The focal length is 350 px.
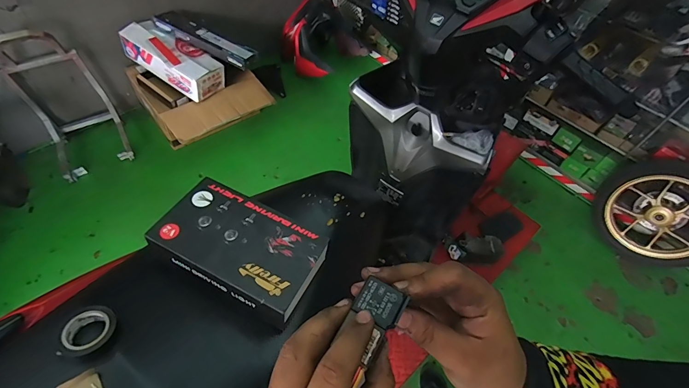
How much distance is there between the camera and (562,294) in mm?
1555

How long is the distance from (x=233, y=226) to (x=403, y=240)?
0.78 metres

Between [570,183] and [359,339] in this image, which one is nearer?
[359,339]

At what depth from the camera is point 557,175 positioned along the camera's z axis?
1.90m

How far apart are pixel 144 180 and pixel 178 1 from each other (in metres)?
1.17

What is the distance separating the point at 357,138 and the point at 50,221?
1.57 m

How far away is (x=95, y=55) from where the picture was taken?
1.79 m

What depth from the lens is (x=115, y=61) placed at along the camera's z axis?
1859 mm

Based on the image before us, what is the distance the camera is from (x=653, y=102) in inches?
59.69

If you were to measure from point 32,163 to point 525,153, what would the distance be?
8.714ft

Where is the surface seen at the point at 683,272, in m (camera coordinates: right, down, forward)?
(1.590, 0.366, 1.625)

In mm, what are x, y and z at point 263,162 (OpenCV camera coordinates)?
(-434, -166, 1850)

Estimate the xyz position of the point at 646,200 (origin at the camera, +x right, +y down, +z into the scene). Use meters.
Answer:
(1.396, 0.029, 1.598)

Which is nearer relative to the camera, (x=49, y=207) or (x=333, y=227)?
(x=333, y=227)

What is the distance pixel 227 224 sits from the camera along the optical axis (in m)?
0.49

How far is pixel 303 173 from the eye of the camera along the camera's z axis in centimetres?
191.0

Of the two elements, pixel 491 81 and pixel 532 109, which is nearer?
pixel 491 81

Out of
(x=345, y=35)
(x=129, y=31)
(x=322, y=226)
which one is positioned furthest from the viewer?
(x=345, y=35)

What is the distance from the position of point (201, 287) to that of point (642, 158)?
200.2cm

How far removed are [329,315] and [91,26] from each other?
2.06m

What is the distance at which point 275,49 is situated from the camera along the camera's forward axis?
2482 mm

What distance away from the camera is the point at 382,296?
0.24 meters

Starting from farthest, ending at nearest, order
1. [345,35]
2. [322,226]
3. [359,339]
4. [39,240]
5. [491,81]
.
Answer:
[345,35]
[39,240]
[491,81]
[322,226]
[359,339]
